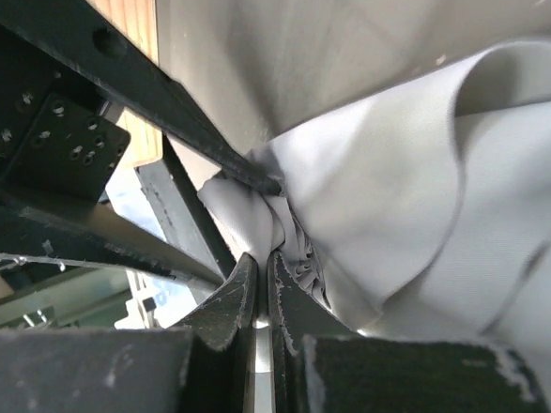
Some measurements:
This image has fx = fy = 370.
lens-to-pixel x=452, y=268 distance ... 3.6 in.
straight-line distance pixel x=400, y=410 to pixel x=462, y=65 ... 2.7 in.
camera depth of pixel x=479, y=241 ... 3.3 in.
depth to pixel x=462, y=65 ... 2.9 in.
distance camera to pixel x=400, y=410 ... 1.2 in.
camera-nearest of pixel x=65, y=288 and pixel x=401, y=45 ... Pixel x=401, y=45.
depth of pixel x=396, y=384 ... 1.2 in.
